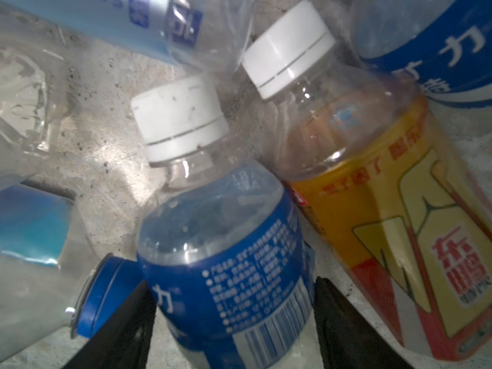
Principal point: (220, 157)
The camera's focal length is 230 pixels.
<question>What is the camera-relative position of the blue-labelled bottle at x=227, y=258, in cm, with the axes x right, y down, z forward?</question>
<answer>(-0.2, 2.7, 6.7)</answer>
